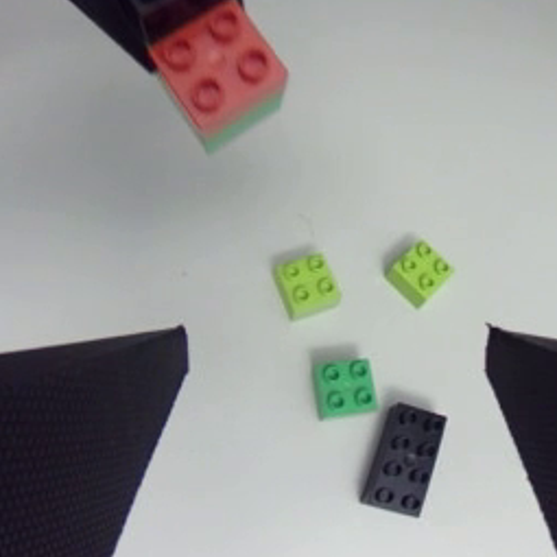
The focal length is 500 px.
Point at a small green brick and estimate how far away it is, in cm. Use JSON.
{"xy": [346, 394], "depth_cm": 26.6}
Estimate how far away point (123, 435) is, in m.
0.080
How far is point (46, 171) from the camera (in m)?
0.318
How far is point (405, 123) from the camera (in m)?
0.407
